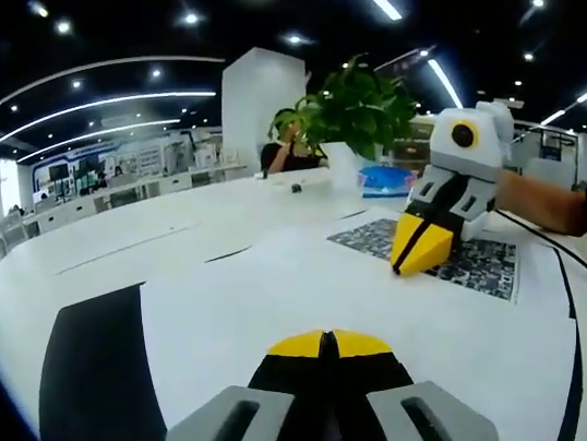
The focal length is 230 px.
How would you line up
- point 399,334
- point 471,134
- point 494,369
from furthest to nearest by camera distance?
1. point 471,134
2. point 399,334
3. point 494,369

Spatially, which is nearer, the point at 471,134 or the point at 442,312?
the point at 442,312

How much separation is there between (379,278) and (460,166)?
0.442 ft

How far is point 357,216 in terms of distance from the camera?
1.141ft

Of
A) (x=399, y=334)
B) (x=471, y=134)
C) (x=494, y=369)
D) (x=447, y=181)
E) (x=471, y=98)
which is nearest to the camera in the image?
(x=494, y=369)

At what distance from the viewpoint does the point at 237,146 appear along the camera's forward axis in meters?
3.36

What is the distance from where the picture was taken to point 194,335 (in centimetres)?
12.7

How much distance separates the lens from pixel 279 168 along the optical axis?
137.8 centimetres

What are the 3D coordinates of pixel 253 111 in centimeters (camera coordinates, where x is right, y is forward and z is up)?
(-59.4, 295.3, 150.8)

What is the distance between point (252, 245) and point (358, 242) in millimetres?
123

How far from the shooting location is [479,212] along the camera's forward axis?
144 millimetres

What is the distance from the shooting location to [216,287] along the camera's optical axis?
184 millimetres

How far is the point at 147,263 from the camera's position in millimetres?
238

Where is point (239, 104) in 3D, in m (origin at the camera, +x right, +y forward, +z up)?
(-0.877, 3.168, 1.768)

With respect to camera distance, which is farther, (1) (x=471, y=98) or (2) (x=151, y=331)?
(1) (x=471, y=98)

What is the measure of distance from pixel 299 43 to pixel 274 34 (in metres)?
0.48

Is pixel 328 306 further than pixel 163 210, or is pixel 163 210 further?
pixel 163 210

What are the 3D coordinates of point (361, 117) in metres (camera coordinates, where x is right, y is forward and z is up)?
(0.143, 0.452, 0.227)

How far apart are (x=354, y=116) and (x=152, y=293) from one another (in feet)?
1.61

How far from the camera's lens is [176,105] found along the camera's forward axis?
449.0 cm

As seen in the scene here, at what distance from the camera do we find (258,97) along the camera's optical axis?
2930 mm

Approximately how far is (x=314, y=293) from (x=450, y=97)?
5.80 m

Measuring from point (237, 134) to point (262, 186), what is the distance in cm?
290.3
